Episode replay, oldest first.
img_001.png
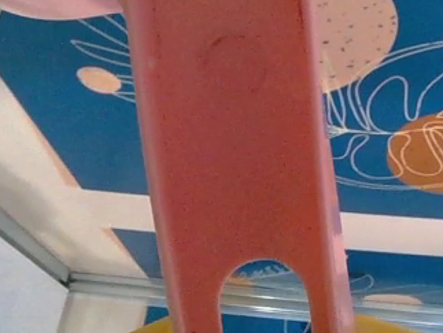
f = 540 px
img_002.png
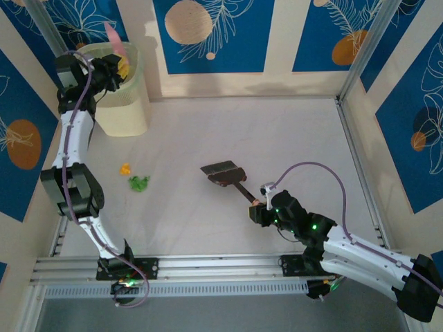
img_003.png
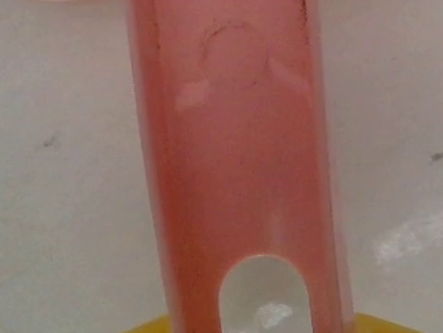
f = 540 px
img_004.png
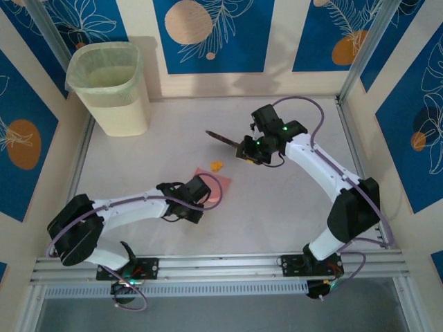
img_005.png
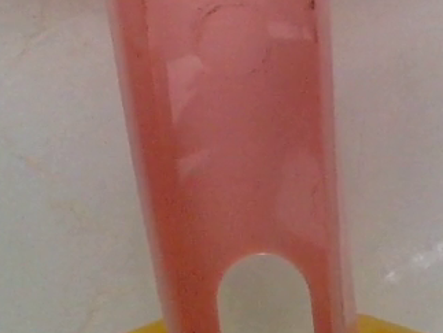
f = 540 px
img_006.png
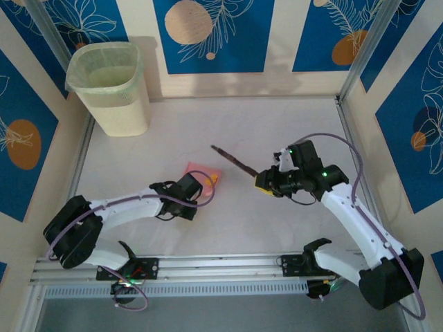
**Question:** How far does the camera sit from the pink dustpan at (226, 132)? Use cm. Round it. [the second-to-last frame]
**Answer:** 8 centimetres.

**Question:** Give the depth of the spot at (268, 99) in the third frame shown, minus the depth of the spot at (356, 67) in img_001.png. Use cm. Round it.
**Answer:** -31 centimetres.

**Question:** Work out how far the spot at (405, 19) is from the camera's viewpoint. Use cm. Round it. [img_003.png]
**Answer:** 11 centimetres.

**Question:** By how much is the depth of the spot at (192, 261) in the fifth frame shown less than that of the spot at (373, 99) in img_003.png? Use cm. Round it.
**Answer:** 3 centimetres.

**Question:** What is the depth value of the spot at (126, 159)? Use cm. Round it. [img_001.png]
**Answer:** 57 centimetres.

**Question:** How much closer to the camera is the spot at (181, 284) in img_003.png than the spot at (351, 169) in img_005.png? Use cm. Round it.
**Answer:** 3 centimetres.

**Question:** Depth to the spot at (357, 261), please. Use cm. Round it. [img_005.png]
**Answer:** 11 centimetres.

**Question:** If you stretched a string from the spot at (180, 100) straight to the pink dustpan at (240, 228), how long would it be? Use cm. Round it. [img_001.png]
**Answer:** 2 centimetres.

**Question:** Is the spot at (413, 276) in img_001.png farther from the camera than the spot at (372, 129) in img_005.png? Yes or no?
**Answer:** Yes.

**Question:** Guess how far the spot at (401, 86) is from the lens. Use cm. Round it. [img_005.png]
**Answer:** 10 centimetres.

